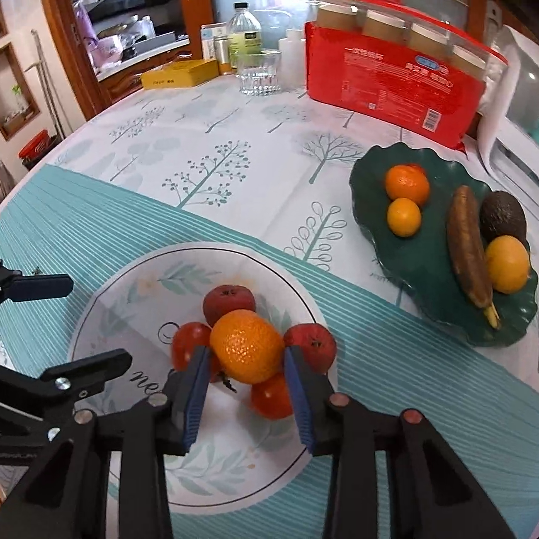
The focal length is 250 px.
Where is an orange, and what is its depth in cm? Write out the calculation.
Location: (247, 345)
Edge pixels: (229, 312), (266, 379)
Apparent size = sqrt((266 - 229)^2 + (379 - 312)^2) = 77 px
True size: about 3.8 cm
Distance = focal length * true size / apparent size = 250 * 3.8 / 77 = 12.3 cm
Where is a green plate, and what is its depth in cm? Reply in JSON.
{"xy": [417, 263], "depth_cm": 17.3}
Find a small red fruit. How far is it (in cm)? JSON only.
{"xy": [316, 343], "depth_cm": 13.4}
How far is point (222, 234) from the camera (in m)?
0.207
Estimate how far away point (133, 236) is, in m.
0.216
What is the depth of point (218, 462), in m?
0.128
